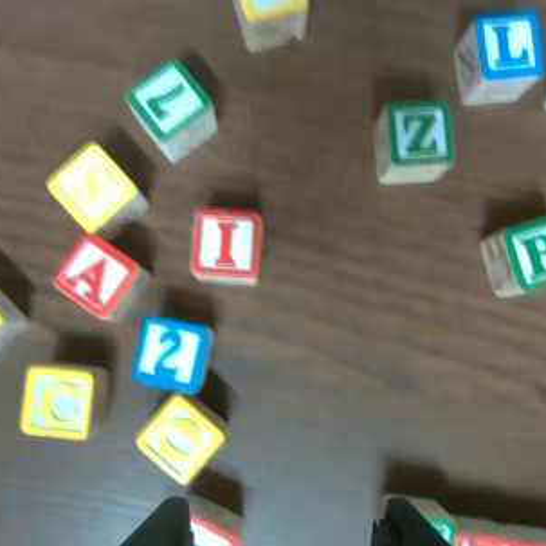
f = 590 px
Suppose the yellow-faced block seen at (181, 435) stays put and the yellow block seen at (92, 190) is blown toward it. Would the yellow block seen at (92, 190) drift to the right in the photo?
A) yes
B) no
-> A)
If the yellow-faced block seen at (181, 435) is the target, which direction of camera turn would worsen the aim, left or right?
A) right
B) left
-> A)
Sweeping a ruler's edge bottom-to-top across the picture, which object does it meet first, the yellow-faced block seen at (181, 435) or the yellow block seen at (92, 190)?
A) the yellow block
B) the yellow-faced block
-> B)
